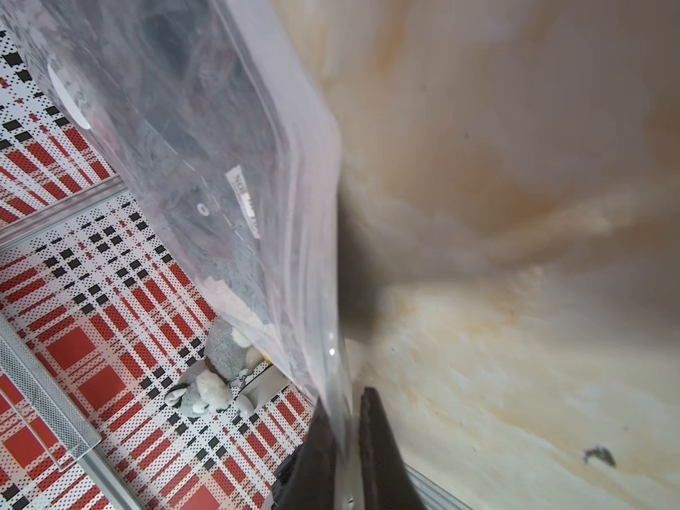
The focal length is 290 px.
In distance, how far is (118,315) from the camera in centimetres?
72.9

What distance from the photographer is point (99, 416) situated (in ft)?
2.216

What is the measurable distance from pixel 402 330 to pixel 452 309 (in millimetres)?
44

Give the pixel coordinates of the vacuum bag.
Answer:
(208, 176)

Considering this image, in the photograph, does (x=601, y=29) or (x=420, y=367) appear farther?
(x=420, y=367)

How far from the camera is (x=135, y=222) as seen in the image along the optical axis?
2.589 ft

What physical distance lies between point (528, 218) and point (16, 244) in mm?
1019

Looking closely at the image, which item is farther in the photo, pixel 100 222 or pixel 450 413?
pixel 100 222

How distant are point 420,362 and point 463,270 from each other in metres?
0.078

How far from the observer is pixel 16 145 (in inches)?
22.56

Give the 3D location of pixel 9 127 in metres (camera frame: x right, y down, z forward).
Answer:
(-0.616, -0.222, 0.541)

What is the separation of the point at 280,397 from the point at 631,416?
858mm

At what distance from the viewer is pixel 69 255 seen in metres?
0.721

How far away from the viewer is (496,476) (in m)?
0.166

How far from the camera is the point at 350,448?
7.2 centimetres

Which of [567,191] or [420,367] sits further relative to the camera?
[420,367]

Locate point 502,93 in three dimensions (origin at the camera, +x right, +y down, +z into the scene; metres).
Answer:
(0.036, -0.033, 0.062)

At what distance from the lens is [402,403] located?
213 mm
